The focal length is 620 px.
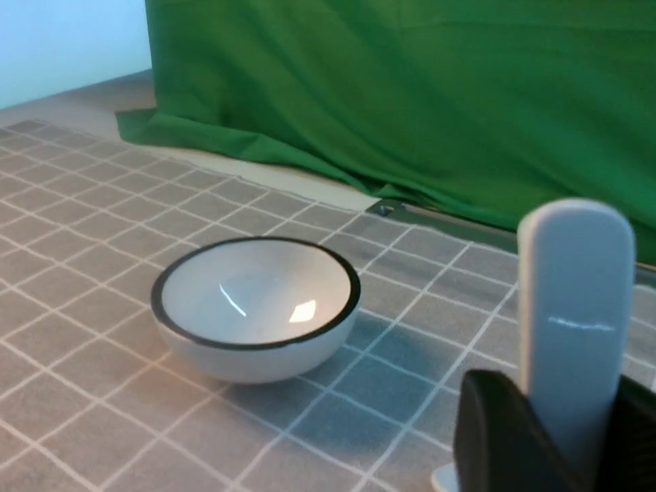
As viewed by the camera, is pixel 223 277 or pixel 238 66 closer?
pixel 223 277

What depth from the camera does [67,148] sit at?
0.670 m

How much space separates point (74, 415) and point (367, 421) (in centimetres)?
15.4

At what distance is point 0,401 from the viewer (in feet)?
1.092

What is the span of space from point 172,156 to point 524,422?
1.969 feet

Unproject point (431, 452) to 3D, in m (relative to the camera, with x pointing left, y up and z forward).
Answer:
(-0.050, -0.100, 0.302)

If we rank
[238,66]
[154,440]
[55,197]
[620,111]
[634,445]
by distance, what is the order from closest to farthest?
[634,445] < [154,440] < [620,111] < [55,197] < [238,66]

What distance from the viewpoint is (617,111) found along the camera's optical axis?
43.3 cm

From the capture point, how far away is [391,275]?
1.455ft

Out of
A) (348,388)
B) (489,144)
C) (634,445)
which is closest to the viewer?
(634,445)

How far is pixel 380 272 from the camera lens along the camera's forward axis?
1.467 feet

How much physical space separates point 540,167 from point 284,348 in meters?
0.278

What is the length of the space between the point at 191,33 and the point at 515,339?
45.2 centimetres

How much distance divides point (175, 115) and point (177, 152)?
0.047 metres

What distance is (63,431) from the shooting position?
1.027 feet

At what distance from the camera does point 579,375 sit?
104mm

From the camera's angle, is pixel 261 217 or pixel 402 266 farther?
pixel 261 217

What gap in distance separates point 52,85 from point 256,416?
3.338ft

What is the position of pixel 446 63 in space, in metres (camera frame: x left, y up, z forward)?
(-0.091, 0.141, 0.483)

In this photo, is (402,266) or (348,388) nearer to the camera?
(348,388)

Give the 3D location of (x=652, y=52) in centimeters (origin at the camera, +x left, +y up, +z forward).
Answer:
(-20.9, 12.4, 40.8)

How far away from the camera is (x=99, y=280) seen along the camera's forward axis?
43.9 centimetres

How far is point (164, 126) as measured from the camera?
0.661 metres
